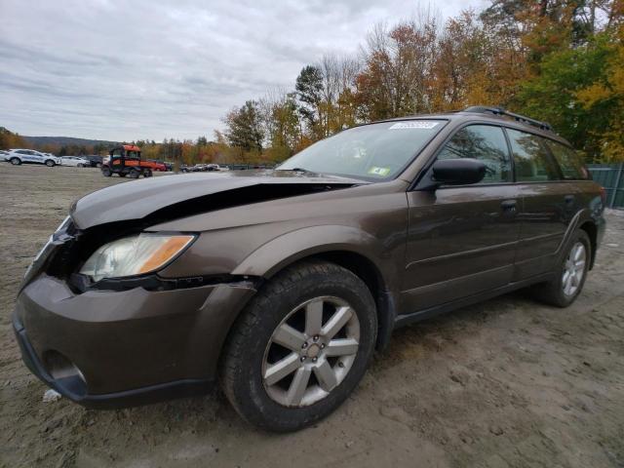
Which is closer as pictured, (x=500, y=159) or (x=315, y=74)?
(x=500, y=159)

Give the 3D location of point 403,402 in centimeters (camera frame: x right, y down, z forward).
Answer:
(48, 89, 189)

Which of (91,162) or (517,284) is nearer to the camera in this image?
(517,284)

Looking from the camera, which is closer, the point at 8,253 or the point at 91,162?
the point at 8,253

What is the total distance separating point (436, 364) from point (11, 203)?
394 inches

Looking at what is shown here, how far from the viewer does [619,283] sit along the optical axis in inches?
162

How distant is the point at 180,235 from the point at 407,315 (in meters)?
1.34

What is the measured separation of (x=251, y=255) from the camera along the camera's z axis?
1393 mm

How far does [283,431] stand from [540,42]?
918 inches

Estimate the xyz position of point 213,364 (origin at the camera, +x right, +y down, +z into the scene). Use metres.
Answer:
(-0.38, 0.51, 1.39)

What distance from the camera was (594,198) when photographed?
3.39 metres

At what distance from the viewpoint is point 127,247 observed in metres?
1.35

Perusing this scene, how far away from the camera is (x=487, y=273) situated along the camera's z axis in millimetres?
2418

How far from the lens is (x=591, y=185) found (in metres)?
3.42

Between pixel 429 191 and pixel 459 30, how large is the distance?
2181 centimetres

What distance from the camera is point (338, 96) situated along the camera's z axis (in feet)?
89.5

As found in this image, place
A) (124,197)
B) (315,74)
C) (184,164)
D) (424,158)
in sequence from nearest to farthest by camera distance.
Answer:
(124,197), (424,158), (315,74), (184,164)

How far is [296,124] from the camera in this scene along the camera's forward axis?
3444 centimetres

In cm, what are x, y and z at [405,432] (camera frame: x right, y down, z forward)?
(44, 93, 168)

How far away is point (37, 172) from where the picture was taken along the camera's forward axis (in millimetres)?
24422

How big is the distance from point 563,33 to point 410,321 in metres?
23.3

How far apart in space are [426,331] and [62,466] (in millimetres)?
2234

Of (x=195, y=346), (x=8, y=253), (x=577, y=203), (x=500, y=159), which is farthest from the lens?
(x=8, y=253)
